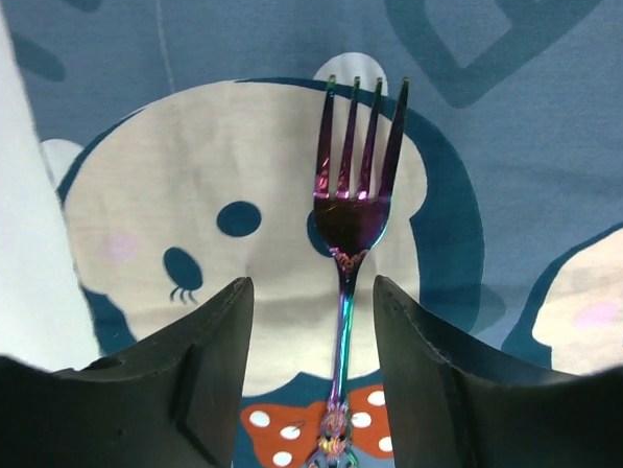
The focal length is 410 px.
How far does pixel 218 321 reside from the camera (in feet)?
0.33

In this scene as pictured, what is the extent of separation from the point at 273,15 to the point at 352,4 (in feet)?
0.07

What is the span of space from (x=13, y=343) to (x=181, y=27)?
5.99 inches

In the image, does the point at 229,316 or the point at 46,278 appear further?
the point at 46,278

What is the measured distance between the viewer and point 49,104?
0.419 ft

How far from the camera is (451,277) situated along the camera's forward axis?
14.7cm

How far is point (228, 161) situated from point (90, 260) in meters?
0.07

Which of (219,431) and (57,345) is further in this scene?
(57,345)

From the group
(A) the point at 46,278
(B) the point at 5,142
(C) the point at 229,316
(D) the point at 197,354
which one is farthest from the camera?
(A) the point at 46,278

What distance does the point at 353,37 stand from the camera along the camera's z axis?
0.12 metres

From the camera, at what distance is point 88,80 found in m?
0.12

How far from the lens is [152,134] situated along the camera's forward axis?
0.426 feet

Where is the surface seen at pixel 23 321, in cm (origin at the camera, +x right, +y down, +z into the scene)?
(-12.1, 3.7, 16.8)

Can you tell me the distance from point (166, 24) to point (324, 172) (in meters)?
0.06

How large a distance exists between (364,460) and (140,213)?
0.500ft

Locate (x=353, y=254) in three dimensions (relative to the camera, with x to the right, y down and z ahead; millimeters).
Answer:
(15, 7, 143)

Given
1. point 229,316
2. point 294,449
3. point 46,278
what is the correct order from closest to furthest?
point 229,316
point 46,278
point 294,449

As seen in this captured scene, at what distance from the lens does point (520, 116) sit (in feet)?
0.40

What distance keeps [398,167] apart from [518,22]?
0.167 feet

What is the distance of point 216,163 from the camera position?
0.13m

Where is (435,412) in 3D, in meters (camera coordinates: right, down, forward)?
(0.022, 0.032, 0.072)

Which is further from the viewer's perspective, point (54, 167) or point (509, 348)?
point (509, 348)

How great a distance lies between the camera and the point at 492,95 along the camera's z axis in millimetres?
120
